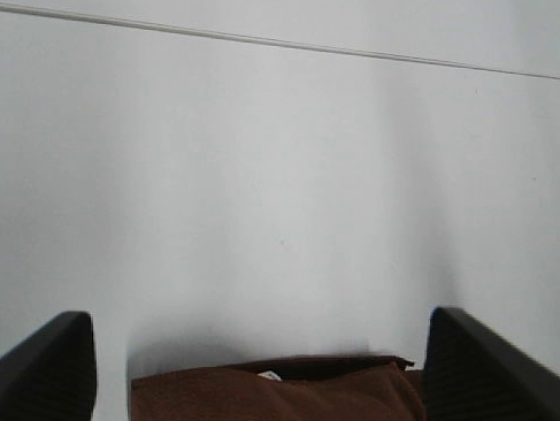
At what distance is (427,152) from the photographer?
1.309ft

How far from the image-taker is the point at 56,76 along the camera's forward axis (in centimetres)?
28.4

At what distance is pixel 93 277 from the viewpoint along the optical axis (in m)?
0.277

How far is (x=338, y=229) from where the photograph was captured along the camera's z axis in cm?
35.2

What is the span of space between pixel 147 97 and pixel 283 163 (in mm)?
89

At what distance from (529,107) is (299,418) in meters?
0.319

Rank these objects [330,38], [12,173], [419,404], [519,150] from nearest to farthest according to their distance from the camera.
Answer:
[12,173]
[419,404]
[330,38]
[519,150]

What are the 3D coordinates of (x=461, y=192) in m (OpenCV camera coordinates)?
(0.129, -0.013, 0.409)

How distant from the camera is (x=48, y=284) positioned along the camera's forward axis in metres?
0.266

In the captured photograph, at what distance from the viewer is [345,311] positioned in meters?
0.345

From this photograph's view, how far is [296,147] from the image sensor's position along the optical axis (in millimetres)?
347

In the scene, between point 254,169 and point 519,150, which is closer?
point 254,169

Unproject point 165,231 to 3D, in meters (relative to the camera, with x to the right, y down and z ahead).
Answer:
(-0.061, 0.011, 0.298)

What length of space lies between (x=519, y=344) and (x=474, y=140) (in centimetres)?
14.8

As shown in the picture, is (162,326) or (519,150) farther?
(519,150)

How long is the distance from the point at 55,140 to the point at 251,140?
0.109 m

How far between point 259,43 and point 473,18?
193mm

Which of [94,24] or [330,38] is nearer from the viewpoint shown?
[94,24]

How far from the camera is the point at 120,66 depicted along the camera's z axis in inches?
11.86

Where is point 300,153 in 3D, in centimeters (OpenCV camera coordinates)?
(1.3, -3.5, 34.8)

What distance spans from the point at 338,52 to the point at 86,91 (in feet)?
0.560

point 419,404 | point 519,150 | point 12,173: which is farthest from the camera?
point 519,150

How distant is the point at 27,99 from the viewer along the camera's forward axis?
0.902ft
